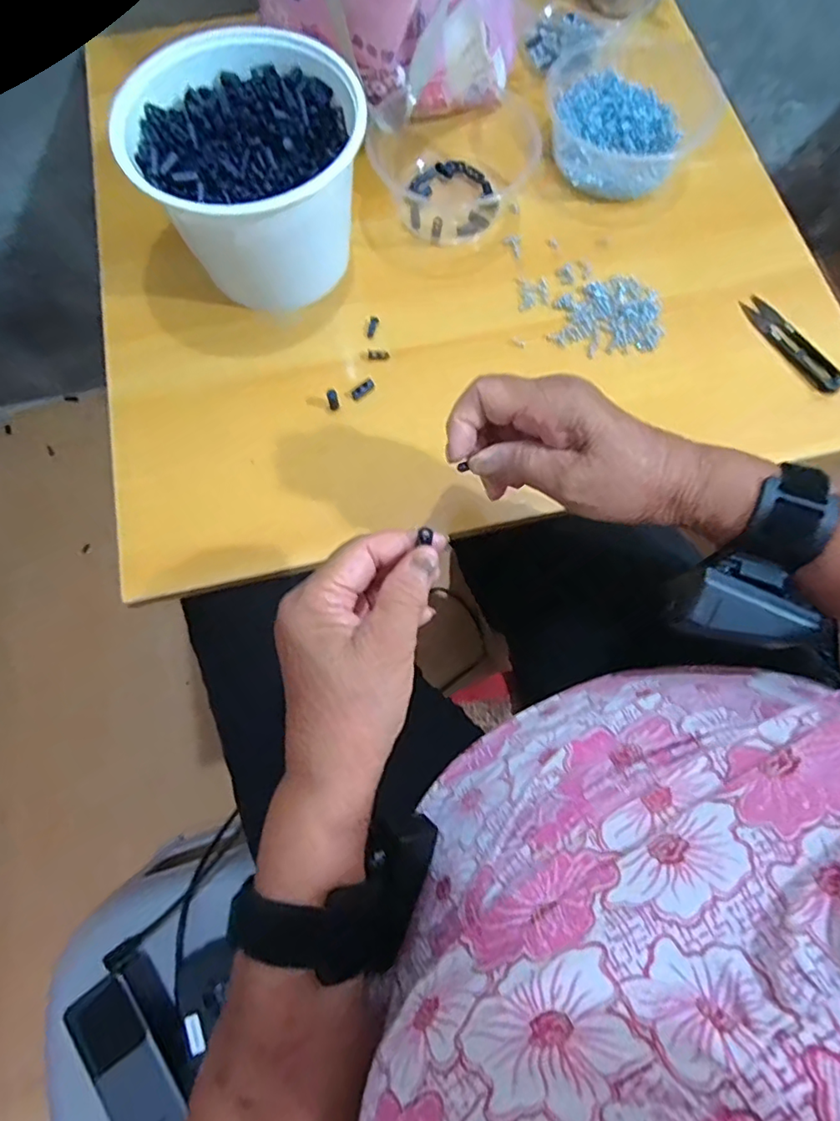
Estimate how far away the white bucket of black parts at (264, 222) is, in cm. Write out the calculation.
Endpoints: (250, 26), (250, 309)
Actual size ≈ 21.6 cm
Apparent size = 309 - 26 = 283 px
Focal length ≈ 560 px
Distance = focal length * actual size / apparent size = 560 * 21.6 / 283 = 42.7 cm
